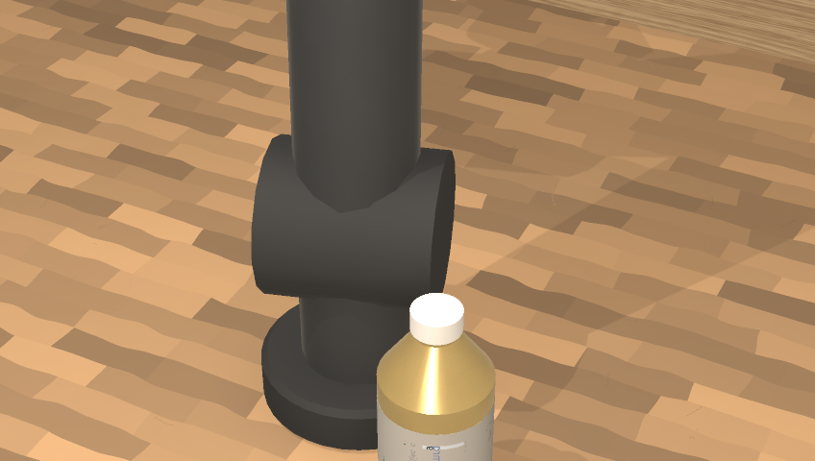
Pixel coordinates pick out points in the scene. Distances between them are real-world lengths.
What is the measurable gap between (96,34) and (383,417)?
0.68 meters

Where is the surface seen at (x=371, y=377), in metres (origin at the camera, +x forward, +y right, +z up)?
(0.958, -0.023, -0.094)

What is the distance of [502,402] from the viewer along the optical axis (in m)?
1.00

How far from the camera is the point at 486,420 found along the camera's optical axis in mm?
856

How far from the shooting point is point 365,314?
927 millimetres

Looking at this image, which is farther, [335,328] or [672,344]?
[672,344]

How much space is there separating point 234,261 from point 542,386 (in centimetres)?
26.1

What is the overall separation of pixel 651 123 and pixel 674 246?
175 mm

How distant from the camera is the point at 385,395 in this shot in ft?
2.77

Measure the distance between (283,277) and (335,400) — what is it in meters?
0.10

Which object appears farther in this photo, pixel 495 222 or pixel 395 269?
pixel 495 222

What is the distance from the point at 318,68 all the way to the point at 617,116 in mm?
505

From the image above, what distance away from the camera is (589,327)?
106.0cm

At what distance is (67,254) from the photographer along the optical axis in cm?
113.1

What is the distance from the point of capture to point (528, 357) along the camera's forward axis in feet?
3.39

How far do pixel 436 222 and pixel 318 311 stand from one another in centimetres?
10.4

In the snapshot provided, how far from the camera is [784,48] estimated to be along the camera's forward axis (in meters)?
2.80

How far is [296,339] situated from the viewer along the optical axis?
99.7cm

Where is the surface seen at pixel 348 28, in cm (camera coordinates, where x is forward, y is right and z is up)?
(81.8, -3.2, 11.0)

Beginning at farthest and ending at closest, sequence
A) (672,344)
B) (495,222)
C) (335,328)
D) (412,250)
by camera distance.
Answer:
(495,222), (672,344), (335,328), (412,250)

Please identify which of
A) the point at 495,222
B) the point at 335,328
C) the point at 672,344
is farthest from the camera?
the point at 495,222

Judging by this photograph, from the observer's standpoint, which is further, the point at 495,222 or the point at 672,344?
the point at 495,222

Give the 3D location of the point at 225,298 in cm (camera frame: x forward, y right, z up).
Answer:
(108.8, -13.2, -4.9)
